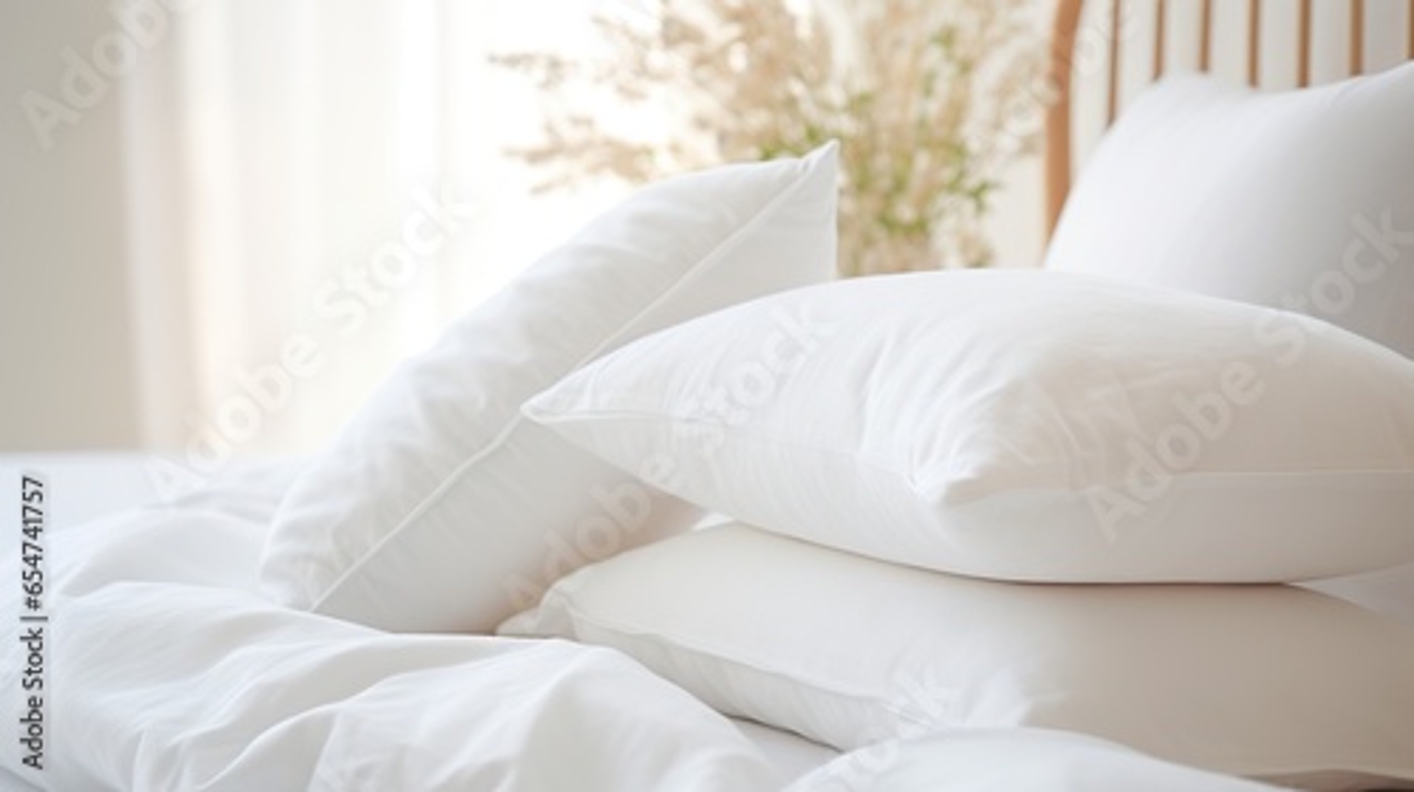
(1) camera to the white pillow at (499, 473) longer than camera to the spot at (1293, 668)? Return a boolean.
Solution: True
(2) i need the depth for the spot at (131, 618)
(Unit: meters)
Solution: Roughly 2.215m from the viewpoint.
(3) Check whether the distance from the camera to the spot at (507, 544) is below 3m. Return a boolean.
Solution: True
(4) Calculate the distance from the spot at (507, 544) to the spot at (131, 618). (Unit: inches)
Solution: Close to 13.4in.
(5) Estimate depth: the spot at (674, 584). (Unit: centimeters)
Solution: Its depth is about 231.7cm.
